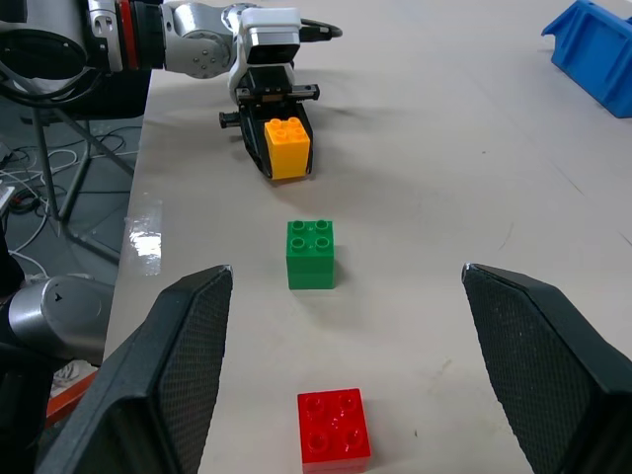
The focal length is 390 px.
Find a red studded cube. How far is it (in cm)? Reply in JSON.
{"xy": [332, 424], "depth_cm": 17.3}
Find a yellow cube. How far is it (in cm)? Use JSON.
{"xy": [286, 135], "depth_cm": 28.6}
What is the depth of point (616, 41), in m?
0.377
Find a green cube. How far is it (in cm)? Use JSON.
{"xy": [310, 254], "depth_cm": 22.4}
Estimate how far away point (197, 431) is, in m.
0.071
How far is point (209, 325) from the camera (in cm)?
8.1
